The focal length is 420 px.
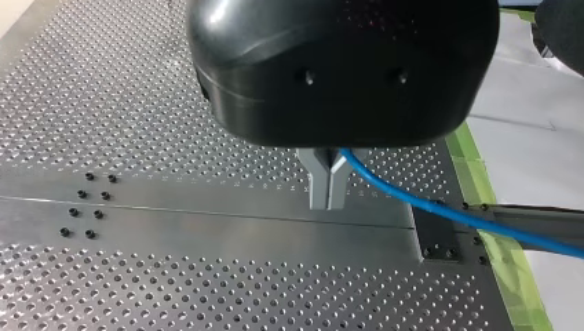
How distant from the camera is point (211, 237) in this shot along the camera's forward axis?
1.733 ft

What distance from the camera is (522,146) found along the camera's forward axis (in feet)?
2.350

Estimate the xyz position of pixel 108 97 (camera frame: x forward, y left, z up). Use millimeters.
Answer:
(681, 306, 132)

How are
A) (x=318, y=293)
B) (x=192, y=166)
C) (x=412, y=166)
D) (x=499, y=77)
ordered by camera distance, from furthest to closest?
(x=499, y=77) → (x=412, y=166) → (x=192, y=166) → (x=318, y=293)

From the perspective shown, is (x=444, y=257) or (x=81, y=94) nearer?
(x=444, y=257)

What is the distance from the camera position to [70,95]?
26.55 inches

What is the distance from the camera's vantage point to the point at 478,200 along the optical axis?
62.1 centimetres

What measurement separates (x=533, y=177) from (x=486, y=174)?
0.264 feet

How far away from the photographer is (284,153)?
2.108 feet

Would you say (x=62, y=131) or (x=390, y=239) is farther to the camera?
(x=62, y=131)

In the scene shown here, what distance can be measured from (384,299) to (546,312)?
19.8cm

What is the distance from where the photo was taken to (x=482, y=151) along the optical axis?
0.697m

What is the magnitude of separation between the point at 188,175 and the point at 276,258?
17.9cm

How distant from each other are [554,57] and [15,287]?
44.34 inches

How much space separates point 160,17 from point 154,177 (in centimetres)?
43.6

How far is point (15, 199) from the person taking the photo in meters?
0.535

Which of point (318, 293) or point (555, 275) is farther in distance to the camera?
point (555, 275)

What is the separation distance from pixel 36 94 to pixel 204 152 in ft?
0.967

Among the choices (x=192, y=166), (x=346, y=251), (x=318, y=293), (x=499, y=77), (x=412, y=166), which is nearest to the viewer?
(x=318, y=293)

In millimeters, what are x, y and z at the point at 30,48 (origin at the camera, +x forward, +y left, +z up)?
(742, 470, 229)

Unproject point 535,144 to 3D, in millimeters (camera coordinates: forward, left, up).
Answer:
(727, -412, 60)

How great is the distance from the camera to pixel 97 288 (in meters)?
0.469

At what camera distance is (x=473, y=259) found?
551 millimetres
